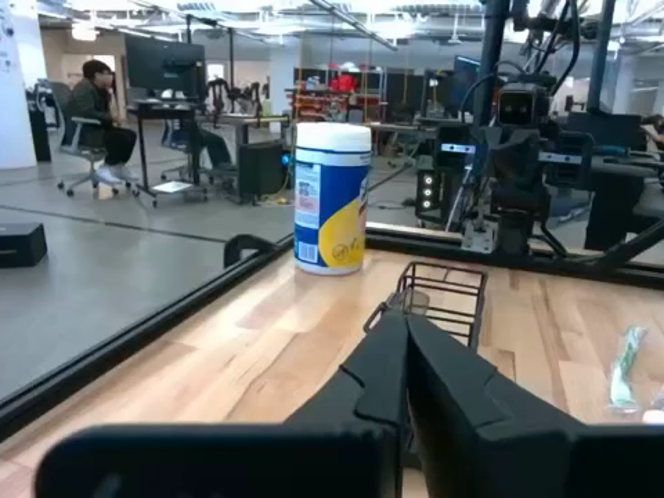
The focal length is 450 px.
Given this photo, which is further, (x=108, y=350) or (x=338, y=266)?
(x=338, y=266)

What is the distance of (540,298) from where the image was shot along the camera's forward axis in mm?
636

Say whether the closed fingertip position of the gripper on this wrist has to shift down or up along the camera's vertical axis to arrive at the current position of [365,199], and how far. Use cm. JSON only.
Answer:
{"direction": "up", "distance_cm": 9.6}

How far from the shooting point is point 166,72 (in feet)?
12.45

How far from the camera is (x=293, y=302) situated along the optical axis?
0.60m

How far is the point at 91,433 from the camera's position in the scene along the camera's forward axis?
36 mm

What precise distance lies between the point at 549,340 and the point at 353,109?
424.4cm

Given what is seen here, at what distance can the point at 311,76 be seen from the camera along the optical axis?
4612mm

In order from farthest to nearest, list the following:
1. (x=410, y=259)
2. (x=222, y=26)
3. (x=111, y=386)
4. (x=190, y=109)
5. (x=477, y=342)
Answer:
(x=222, y=26) > (x=190, y=109) > (x=410, y=259) > (x=477, y=342) > (x=111, y=386)

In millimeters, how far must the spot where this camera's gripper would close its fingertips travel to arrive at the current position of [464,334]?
449

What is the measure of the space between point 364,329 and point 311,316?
72 millimetres

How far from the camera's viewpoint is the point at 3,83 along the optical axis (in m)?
4.13

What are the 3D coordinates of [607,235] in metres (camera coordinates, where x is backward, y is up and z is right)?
(-1.053, 0.033, 0.680)

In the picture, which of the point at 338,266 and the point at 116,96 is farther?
the point at 116,96

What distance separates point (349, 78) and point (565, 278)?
4.16 metres

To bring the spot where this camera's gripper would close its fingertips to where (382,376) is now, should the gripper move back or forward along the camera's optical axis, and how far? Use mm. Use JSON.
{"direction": "back", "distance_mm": 37}

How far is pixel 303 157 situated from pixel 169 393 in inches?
14.79

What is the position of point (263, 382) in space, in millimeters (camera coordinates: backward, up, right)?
(-433, -128, -65)

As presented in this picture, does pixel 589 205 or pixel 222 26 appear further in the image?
pixel 222 26

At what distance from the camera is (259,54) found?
4634 mm

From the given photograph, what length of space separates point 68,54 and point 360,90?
3020 millimetres

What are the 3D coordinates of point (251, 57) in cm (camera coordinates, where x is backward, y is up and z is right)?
(-463.9, 195.3, -81.8)

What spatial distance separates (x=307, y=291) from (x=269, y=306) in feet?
0.22

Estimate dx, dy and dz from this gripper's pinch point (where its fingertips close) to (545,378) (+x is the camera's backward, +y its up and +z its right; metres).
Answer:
(-0.340, -0.114, 0.205)

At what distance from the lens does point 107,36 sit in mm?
4790

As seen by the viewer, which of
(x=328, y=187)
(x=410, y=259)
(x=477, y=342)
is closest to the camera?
(x=477, y=342)

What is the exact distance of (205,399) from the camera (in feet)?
1.34
